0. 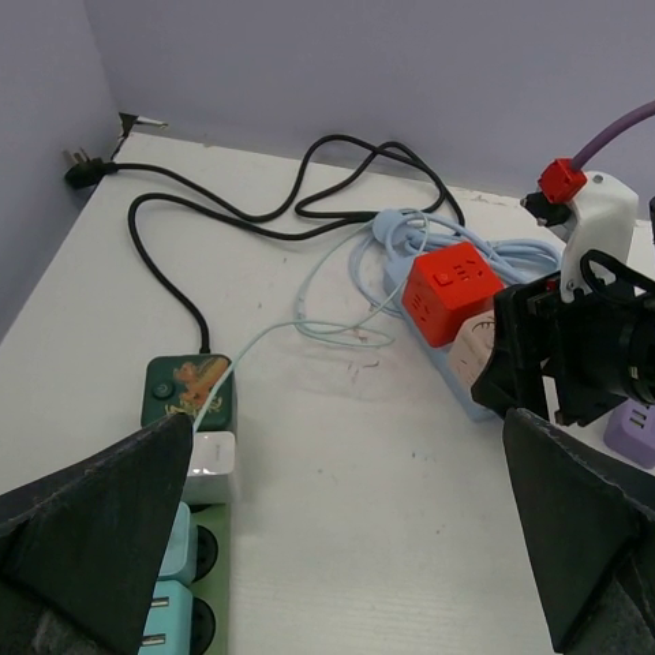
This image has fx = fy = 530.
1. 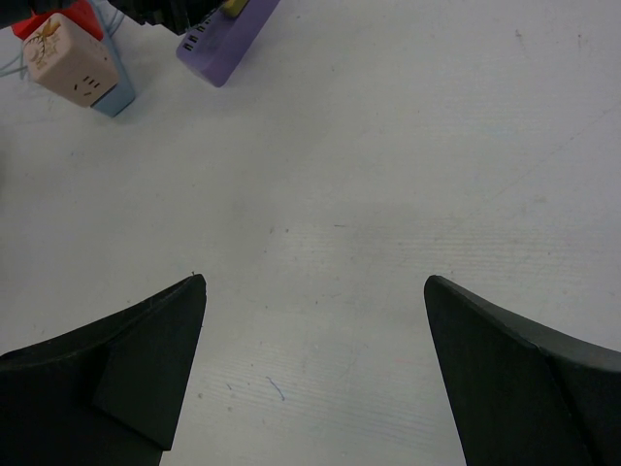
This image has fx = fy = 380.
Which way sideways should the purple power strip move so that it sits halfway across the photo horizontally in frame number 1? right
